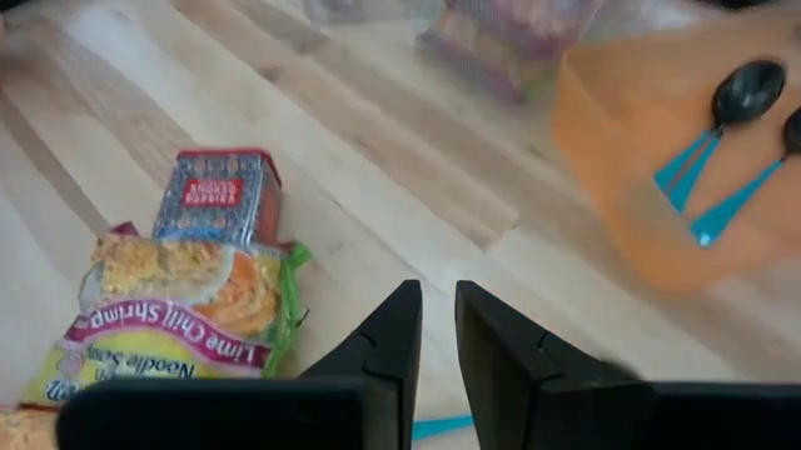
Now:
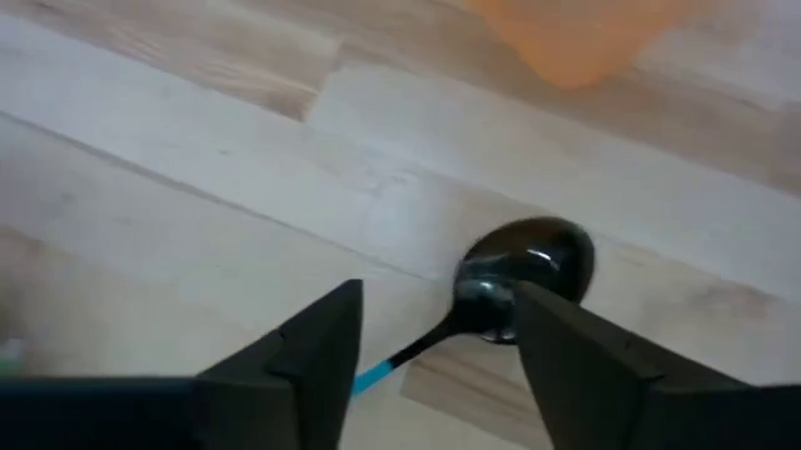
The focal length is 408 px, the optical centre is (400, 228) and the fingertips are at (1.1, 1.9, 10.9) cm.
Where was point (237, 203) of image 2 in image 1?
[438, 288]
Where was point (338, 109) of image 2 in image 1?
[509, 254]
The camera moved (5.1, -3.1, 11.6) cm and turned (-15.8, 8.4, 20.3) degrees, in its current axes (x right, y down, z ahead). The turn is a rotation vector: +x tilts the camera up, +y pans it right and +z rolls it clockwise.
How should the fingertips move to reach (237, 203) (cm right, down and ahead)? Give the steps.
In image 1: (438, 288)
Lens distortion: small
Corrected for the turn = (438, 288) rotated by (15.8, -8.4, -20.3) degrees = (377, 171)
Disparity in x = 377 - 237 = 140 px
Pixels from centre = 377 - 400 = -23 px
Depth = (focal length · move right - pixels from centre · move ahead) / disparity = (408 · 5.1 - (-23) · 11.6) / 140 = (2080.8 - (-266.8)) / 140 = 2347.6 / 140 = 16.8 cm
Right of the camera = (x - centre x) · depth / focal length = (237 - 400) · 16.8 / 408 = -6.7 cm
Down from the camera = (y - centre y) · depth / focal length = (203 - 228) · 16.8 / 408 = -1.0 cm
From the fingertips = (right, down, depth) - fingertips = (-6.7, -1.0, 16.8) - (1.1, 1.9, 10.9) = (-7.8, -2.9, 5.9) cm
If I closed now, would that point be between the fingertips? no
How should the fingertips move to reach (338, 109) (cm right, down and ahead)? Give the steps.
In image 1: (509, 254)
Lens distortion: small
Corrected for the turn = (509, 254) rotated by (15.8, -8.4, -20.3) degrees = (432, 114)
Disparity in x = 432 - 338 = 94 px
Pixels from centre = 432 - 400 = 32 px
Depth = (focal length · move right - pixels from centre · move ahead) / disparity = (408 · 5.1 - 32 · 11.6) / 94 = (2080.8 - 371.2) / 94 = 1709.6 / 94 = 18.2 cm
Right of the camera = (x - centre x) · depth / focal length = (338 - 400) · 18.2 / 408 = -2.8 cm
Down from the camera = (y - centre y) · depth / focal length = (109 - 228) · 18.2 / 408 = -5.3 cm
From the fingertips = (right, down, depth) - fingertips = (-2.8, -5.3, 18.2) - (1.1, 1.9, 10.9) = (-3.9, -7.2, 7.3) cm
If I closed now, would that point be between the fingertips? no
